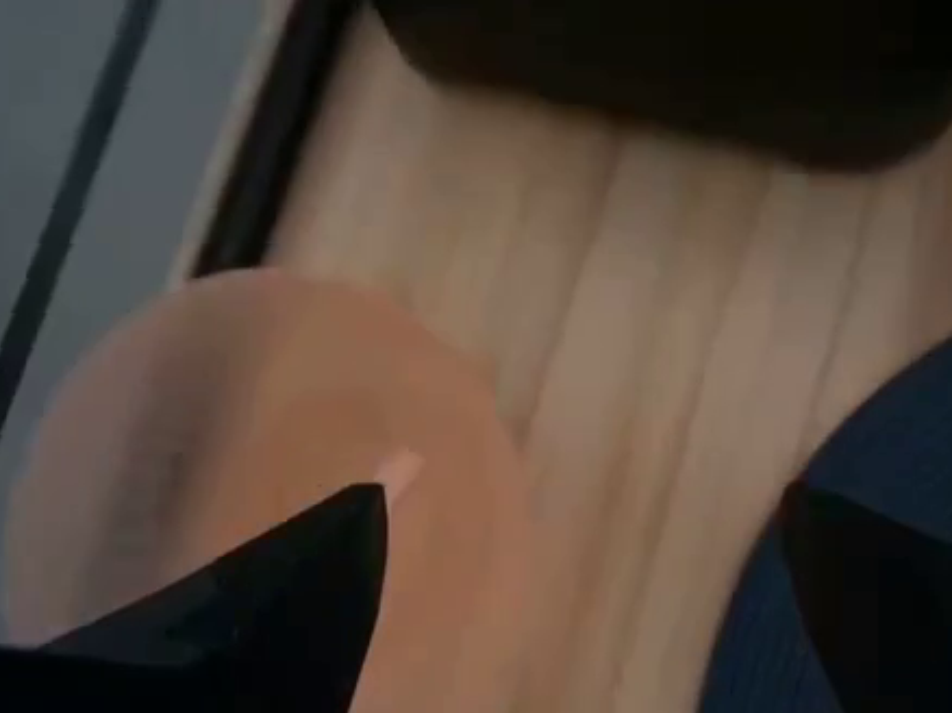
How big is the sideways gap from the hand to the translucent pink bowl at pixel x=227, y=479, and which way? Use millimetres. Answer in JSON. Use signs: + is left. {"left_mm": 131}
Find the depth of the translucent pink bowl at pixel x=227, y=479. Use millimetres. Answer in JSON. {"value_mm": 275}
